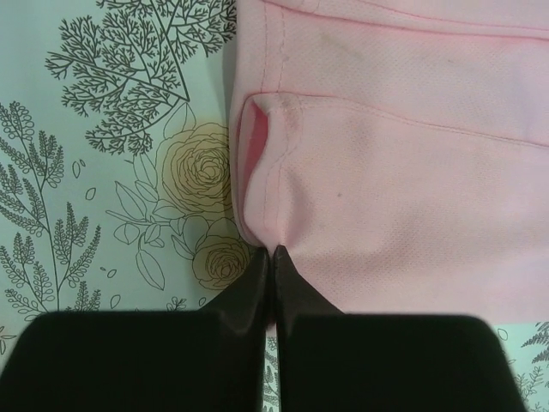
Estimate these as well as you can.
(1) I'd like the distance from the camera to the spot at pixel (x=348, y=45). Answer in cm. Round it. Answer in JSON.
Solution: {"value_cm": 13}
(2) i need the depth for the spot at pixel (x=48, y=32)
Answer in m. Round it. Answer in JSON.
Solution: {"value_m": 0.11}
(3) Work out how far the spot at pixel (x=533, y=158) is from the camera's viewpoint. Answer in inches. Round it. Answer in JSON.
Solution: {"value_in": 6}
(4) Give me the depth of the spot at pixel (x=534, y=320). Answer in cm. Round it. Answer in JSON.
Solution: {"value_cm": 20}
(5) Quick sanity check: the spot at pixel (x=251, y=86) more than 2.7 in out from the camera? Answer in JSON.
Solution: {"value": true}
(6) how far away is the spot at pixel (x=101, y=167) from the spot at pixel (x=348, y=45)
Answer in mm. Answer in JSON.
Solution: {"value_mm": 107}
